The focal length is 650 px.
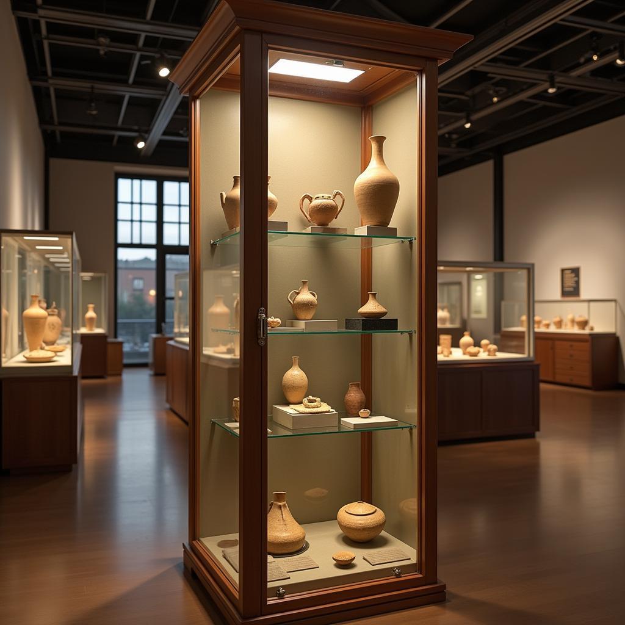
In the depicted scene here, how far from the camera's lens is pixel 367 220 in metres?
3.09

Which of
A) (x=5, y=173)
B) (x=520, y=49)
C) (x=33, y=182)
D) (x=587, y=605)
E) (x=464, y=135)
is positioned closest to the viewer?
(x=587, y=605)

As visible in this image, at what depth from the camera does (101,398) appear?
982 centimetres

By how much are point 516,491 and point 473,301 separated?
3.00 m

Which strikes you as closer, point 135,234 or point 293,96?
point 293,96

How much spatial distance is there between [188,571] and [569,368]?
375 inches

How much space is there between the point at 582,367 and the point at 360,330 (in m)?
9.16

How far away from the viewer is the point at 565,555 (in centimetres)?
362

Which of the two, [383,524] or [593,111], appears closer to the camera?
[383,524]

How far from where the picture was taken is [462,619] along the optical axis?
9.25ft

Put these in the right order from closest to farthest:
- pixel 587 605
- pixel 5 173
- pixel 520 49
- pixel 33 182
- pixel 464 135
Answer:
pixel 587 605 < pixel 5 173 < pixel 520 49 < pixel 33 182 < pixel 464 135

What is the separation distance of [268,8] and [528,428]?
562cm

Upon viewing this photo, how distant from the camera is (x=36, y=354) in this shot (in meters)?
5.75

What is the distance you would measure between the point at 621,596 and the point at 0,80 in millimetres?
6819

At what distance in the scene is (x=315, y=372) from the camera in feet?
11.0

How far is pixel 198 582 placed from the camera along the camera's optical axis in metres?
3.22

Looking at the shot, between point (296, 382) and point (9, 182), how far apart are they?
5569mm

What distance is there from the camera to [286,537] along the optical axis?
3.01 metres

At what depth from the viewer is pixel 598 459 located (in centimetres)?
596

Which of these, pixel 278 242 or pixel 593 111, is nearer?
pixel 278 242

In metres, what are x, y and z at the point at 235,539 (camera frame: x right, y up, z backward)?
(-0.37, -1.07, -3.08)

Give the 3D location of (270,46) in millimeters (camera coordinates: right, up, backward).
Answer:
(-170, 1069, -2607)

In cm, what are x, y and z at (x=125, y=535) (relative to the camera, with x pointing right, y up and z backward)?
(-115, -137, -398)
